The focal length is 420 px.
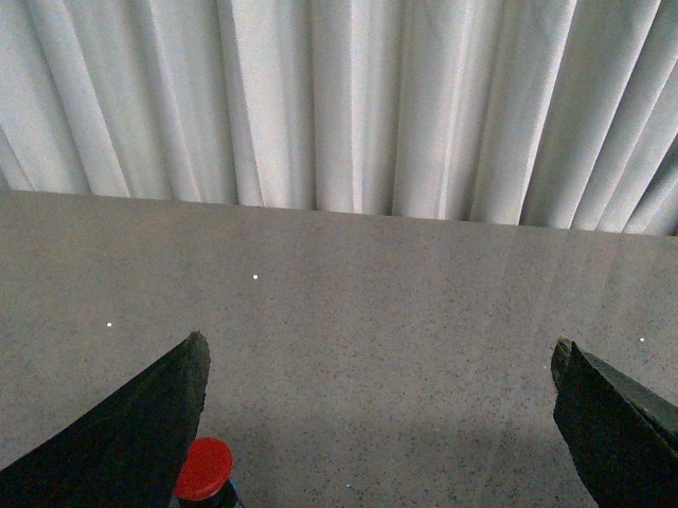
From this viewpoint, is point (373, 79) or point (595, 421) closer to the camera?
point (595, 421)

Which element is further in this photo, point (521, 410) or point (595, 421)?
point (521, 410)

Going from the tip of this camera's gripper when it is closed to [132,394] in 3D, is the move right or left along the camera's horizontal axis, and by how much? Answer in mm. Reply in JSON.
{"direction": "left", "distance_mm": 46}

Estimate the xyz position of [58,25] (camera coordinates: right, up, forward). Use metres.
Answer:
(-0.384, 0.322, 0.575)

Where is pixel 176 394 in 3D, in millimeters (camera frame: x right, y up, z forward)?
(-32, -26, 83)

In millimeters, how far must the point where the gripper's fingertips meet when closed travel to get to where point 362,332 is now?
353

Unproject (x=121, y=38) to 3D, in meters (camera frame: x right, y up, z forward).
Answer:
(-0.313, 0.319, 0.603)

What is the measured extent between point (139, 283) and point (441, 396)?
1.255ft

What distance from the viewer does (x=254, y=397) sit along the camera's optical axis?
0.37m

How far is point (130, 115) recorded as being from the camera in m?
0.67

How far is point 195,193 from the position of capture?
724mm

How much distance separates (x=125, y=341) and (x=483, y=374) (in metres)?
0.36

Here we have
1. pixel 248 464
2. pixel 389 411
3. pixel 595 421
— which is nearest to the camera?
pixel 595 421

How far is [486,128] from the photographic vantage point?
616 mm

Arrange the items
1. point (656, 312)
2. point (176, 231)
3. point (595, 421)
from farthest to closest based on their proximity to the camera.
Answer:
point (176, 231), point (656, 312), point (595, 421)

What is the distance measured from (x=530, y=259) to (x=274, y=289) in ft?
1.17

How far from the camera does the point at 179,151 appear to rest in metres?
0.67

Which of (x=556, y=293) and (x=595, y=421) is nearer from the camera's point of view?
(x=595, y=421)

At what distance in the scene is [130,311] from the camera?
1.557 feet

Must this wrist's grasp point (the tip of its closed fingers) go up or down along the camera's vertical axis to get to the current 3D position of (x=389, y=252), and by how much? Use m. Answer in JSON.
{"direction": "up", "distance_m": 0.032}

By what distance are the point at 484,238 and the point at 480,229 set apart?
0.03m

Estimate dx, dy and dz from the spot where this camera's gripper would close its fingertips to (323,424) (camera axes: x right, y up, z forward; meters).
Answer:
(-0.021, -0.114, 0.246)

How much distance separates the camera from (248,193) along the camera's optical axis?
2.313 feet

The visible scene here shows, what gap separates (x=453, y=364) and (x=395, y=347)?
5.9 centimetres

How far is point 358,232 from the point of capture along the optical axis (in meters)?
0.65

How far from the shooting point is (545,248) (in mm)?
618

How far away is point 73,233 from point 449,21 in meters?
0.61
